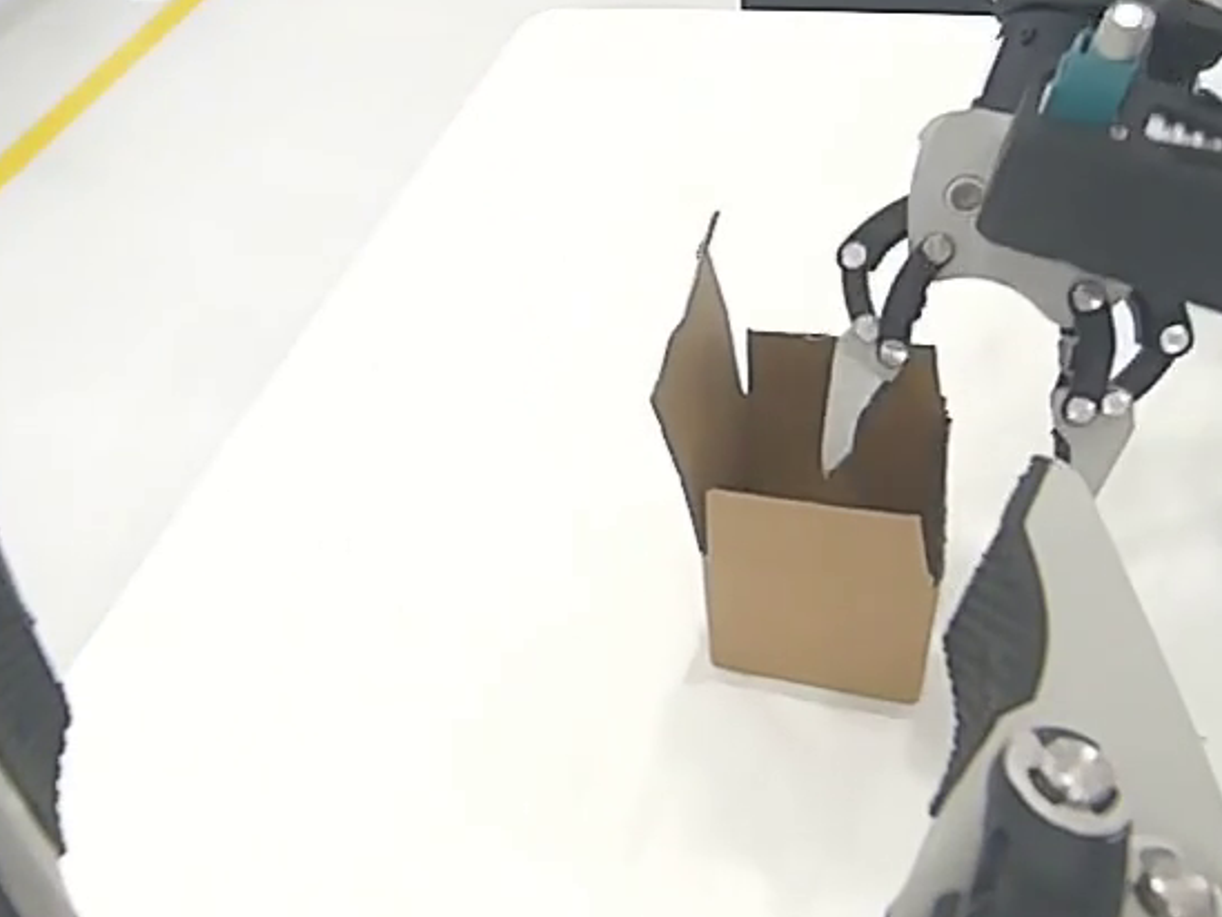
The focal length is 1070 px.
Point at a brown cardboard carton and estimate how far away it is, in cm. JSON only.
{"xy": [822, 573], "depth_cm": 37.7}
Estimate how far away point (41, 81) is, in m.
2.464
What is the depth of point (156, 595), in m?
0.531
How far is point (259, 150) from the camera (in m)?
2.074
